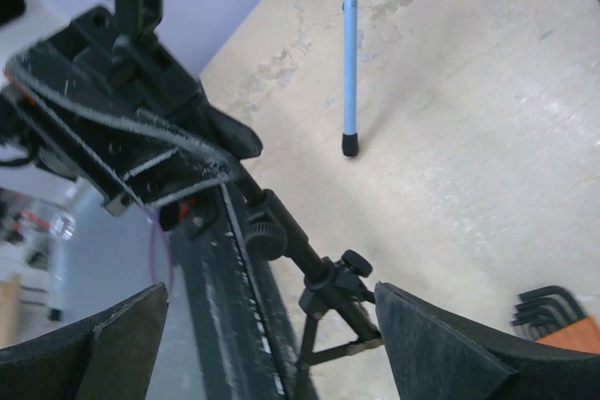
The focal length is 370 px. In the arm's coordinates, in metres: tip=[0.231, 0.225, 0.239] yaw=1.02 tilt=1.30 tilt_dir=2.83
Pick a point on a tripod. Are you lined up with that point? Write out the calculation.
Tripod: pixel (326, 282)
Where the gripper would land if lowered straight down: (449, 340)
Offset right in the image ≈ -0.022 m
Offset up in the image ≈ 0.023 m
Image right, in the arm's axes = (cos(yaw), sin(yaw)) = (cos(1.02), sin(1.02)) = (0.523, 0.852)
Image up, in the arm's axes = (-sin(yaw), cos(yaw)) = (-0.852, 0.523)
Move = offset right * image right + offset up * image up = -0.022 * (0.523, 0.852) + 0.023 * (-0.852, 0.523) = (-0.031, -0.007) m
Target = tip + move = (0.231, 0.225) + (-0.031, -0.007) = (0.200, 0.218) m
Distance to move = sqrt((-0.031)^2 + (-0.007)^2) = 0.032 m
Lined up (within 0.02 m)? 0.032 >= 0.02, so no
